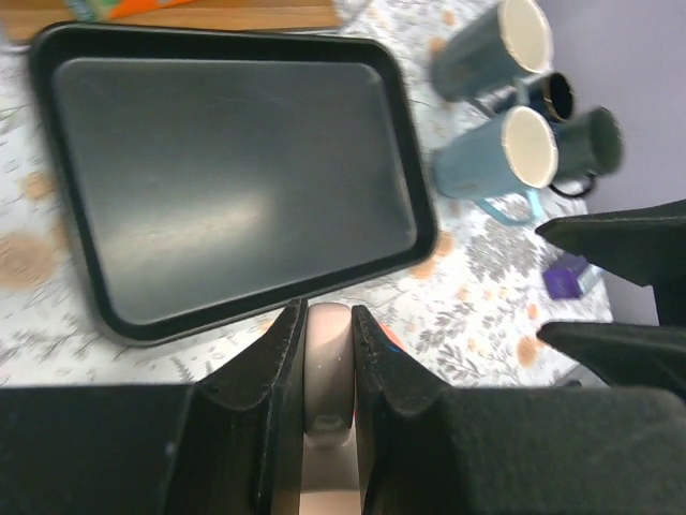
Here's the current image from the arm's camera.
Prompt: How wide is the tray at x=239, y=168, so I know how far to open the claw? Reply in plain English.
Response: The physical width of the tray at x=239, y=168 comes out to 23.7 cm.

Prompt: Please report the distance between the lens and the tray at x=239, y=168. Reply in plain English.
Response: The camera is separated from the tray at x=239, y=168 by 37.5 cm.

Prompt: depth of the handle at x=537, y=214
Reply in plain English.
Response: Relative to the camera, the handle at x=537, y=214 sits at a depth of 43.4 cm.

